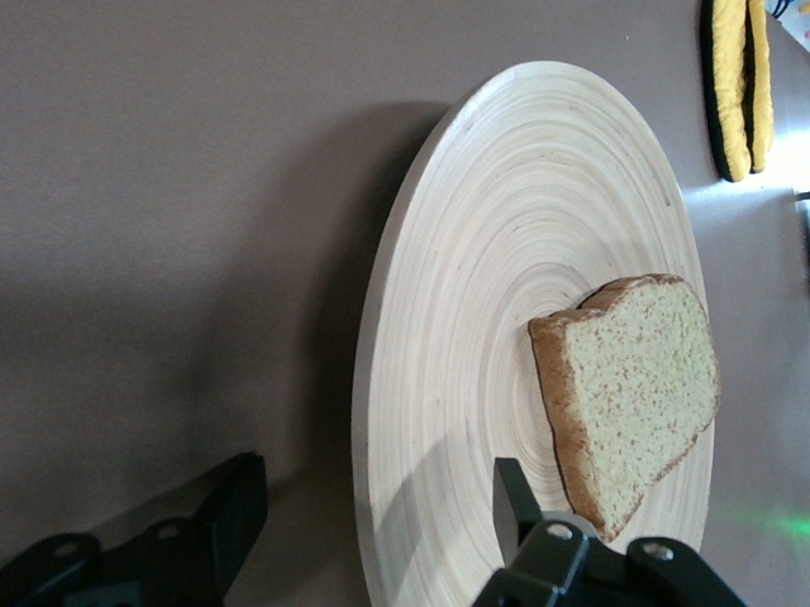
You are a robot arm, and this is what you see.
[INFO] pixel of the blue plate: not in this picture
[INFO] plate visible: yes
